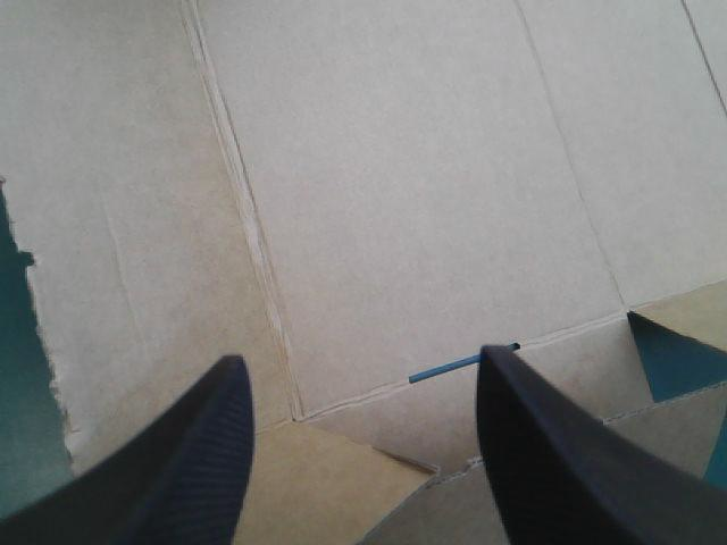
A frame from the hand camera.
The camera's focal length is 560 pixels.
Operator: What's the depth of pixel (669,41) in this frame (cm)?
Robot: 32.5 cm.
Operator: camera to pixel (698,336) distance pls
(in cm)
Robot: 25.4 cm.
Operator: Where along the depth axis is pixel (676,489), counting from the camera (cm)?
Robot: 6.7 cm.
Operator: How far away from the viewer does pixel (633,133) sit (cm)?
Robot: 31.4 cm.
Operator: Let me check the distance from pixel (86,321) to pixel (669,41). (in cm)
Robot: 33.6 cm.
Operator: Which sits closer to the camera, pixel (86,321) or pixel (326,271), in this frame?
Robot: Pixel (86,321).
Operator: How far does the camera sit from pixel (615,351) (cm)?
Robot: 29.6 cm.
